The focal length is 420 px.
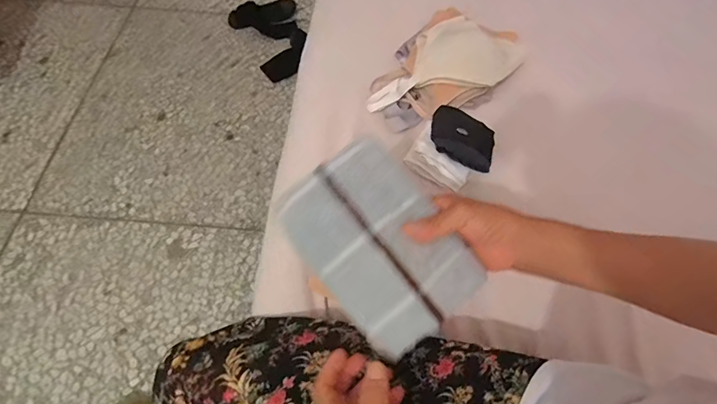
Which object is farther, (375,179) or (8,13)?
(8,13)

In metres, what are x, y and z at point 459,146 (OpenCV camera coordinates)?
(0.145, -0.079, 0.596)

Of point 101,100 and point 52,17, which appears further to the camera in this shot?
point 52,17

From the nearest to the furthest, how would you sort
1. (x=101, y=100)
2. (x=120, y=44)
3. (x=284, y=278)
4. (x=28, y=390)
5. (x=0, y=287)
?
(x=284, y=278) → (x=28, y=390) → (x=0, y=287) → (x=101, y=100) → (x=120, y=44)

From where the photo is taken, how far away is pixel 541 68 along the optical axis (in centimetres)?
75.4

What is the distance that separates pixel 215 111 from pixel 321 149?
81.5 centimetres

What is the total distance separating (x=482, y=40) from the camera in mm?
710

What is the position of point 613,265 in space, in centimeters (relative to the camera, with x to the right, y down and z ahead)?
(22.0, 5.4, 35.8)

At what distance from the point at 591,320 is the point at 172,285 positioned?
35.57 inches

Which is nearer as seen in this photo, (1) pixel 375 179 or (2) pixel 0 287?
(1) pixel 375 179

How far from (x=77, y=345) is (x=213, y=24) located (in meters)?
1.149

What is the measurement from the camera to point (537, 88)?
76.8 cm

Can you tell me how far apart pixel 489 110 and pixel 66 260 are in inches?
42.08

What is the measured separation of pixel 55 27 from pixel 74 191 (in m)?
0.770

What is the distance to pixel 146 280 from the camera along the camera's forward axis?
102.6 centimetres

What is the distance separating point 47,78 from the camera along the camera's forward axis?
1.377 m

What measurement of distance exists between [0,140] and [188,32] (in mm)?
678

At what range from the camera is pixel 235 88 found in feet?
4.514

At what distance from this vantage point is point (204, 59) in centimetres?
144.5

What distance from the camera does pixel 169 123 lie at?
1280mm

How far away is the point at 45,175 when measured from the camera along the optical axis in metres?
1.180

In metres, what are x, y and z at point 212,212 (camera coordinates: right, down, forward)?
(-0.397, 0.028, 1.127)

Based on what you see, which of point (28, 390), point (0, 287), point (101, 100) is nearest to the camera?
point (28, 390)
